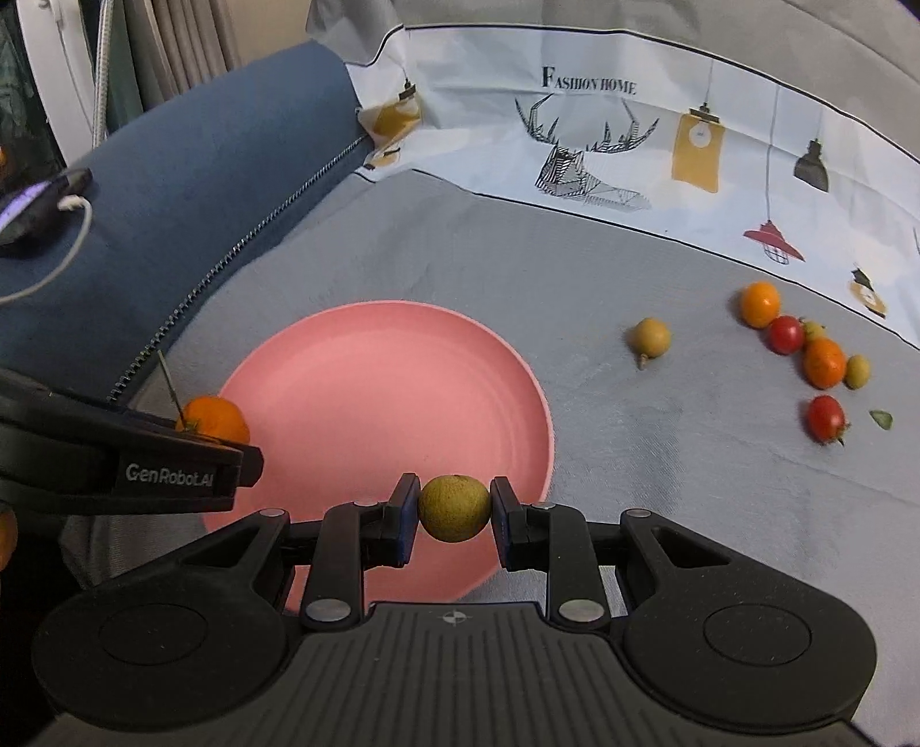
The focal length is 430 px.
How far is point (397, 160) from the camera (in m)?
0.463
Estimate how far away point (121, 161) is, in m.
0.223
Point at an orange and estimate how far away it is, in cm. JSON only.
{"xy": [758, 299], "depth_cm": 28.0}
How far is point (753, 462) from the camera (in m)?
0.224
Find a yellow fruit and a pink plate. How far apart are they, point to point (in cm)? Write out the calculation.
Yellow fruit: at (455, 504), depth ≈ 12.1 cm
Pink plate: at (362, 395), depth ≈ 26.0 cm
Gap across the image ≈ 6.3 cm
Depth gap = 26.0 - 12.1 = 13.9 cm
Total distance = sqrt(gap across the image^2 + depth gap^2) = sqrt(6.3^2 + 13.9^2) = 15.3 cm
